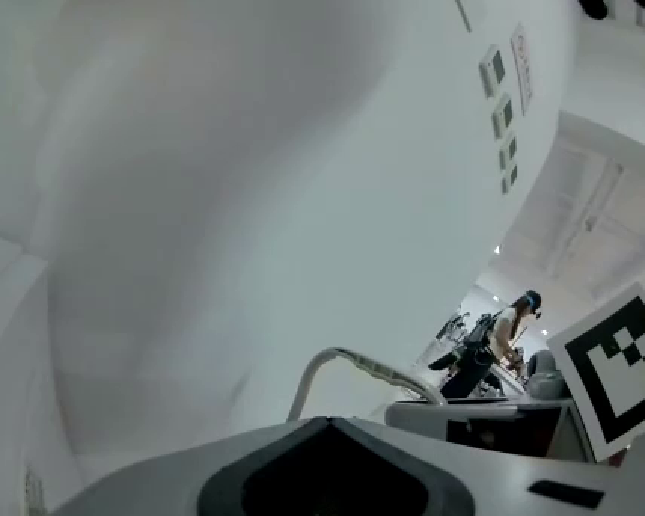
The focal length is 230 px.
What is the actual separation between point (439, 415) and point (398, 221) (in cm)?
37.5

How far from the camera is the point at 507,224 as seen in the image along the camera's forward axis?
863mm

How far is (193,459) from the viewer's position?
5.0 centimetres

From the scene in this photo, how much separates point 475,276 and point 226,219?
41.12 inches

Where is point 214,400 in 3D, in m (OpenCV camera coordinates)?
(-0.202, 0.253, 0.340)

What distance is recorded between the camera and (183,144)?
19.5 cm

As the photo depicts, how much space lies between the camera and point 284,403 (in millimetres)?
479

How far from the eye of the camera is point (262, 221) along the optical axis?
0.911 feet

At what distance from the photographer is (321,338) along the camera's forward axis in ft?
1.476

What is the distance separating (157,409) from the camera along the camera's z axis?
27.0 centimetres

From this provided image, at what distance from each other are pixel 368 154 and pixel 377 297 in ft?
1.012

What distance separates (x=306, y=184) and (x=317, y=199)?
27 millimetres

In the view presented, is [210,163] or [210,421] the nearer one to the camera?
[210,163]

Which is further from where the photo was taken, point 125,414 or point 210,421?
point 210,421

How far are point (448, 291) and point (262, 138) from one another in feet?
2.624

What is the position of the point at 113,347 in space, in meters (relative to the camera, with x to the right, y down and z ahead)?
(-0.259, 0.096, 0.207)

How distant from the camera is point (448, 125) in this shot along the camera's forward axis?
0.401m

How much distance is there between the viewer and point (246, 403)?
1.304 feet

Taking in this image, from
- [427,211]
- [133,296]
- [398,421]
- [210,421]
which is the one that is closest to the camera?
[398,421]

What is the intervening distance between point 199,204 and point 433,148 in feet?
1.338

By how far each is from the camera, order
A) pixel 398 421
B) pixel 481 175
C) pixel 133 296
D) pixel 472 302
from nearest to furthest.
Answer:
pixel 398 421
pixel 133 296
pixel 481 175
pixel 472 302

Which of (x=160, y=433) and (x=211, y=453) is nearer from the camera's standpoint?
(x=211, y=453)

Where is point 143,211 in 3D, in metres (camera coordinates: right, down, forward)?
(-0.172, -0.052, 0.194)
